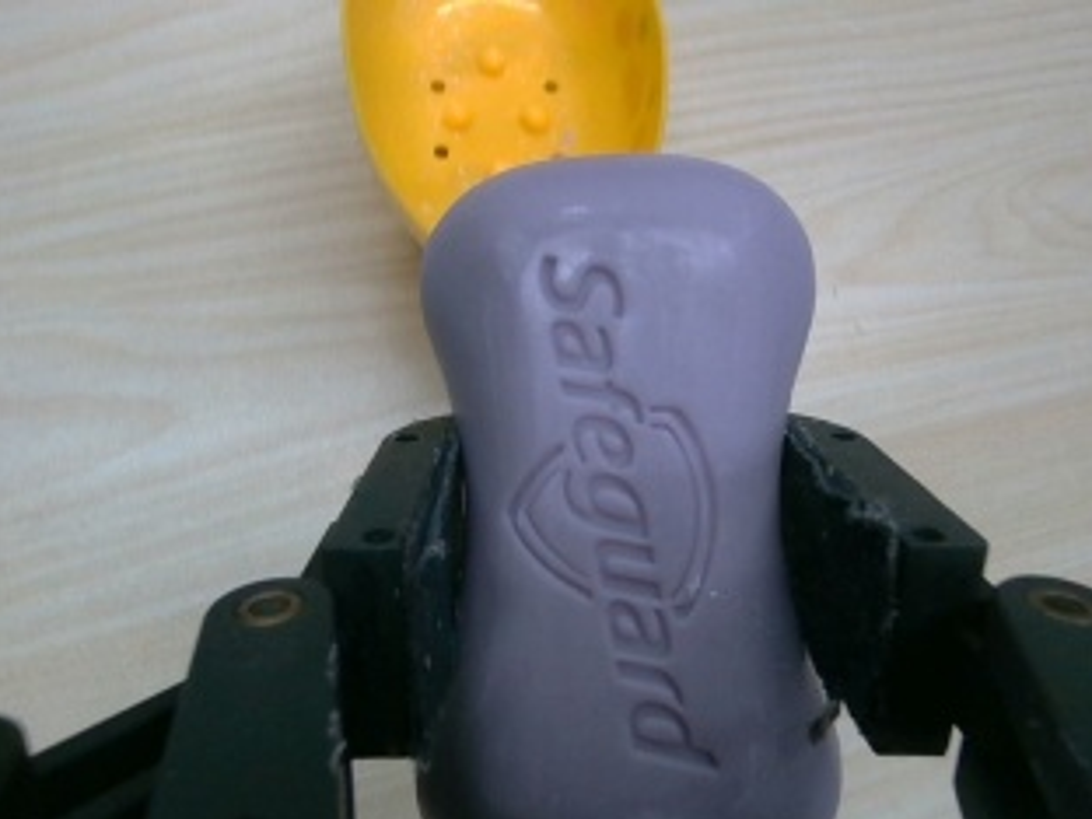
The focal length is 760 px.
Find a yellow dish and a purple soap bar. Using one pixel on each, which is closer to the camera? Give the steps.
Yellow dish: pixel (498, 82), depth ~ 19.6 cm
Purple soap bar: pixel (621, 267), depth ~ 8.2 cm
Compare the depths: 8.2 < 19.6
Closer to the camera: purple soap bar
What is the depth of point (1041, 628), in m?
0.064
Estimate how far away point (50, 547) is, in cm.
18.6
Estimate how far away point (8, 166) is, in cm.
20.7
